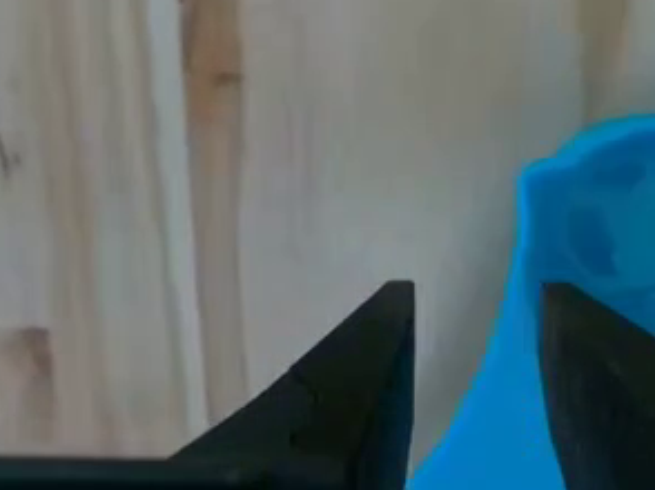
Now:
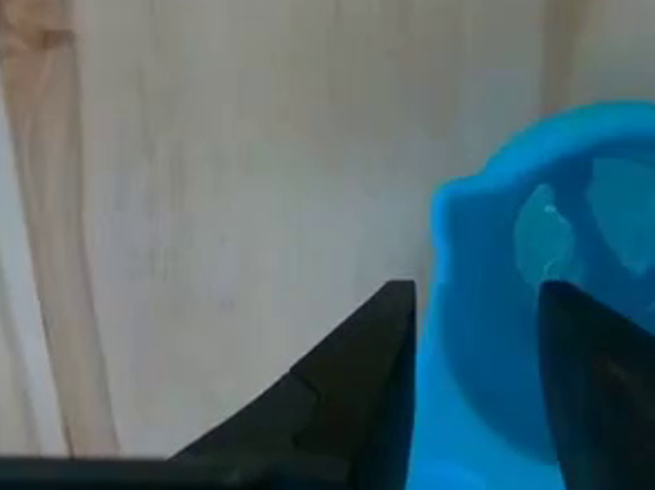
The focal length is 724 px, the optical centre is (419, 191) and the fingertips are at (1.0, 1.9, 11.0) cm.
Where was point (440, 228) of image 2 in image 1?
[524, 198]
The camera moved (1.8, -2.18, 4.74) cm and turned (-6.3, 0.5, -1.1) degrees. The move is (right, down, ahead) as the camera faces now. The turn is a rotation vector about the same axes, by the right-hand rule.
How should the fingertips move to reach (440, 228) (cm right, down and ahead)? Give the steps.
In image 1: (524, 198)
Lens distortion: small
Without the rotation = (524, 198) rotated by (6.3, -0.5, 1.1) degrees = (519, 120)
Disparity in y = 120 − 228 = -108 px
Pixels from centre = 120 − 191 = -71 px
Depth = (focal length × move down − pixels from centre × move ahead) / disparity = (724 × (-2.18) − (-71) × 4.74) / (-108) = (-1578.32 − (-336.54)) / (-108) = -1241.78 / (-108) = 11.5 cm
Right of the camera = (x − centre x) × depth / focal length = (440 − 419) × 11.5 / 724 = 0.3 cm
Down from the camera = (y − centre y) × depth / focal length = (228 − 191) × 11.5 / 724 = 0.6 cm
Offset = (right, down, depth) − fingertips = (0.3, 0.6, 11.5) − (1.0, 1.9, 11.0) = (-0.7, -1.3, 0.5) cm
Is that point where the fingertips would close? maybe
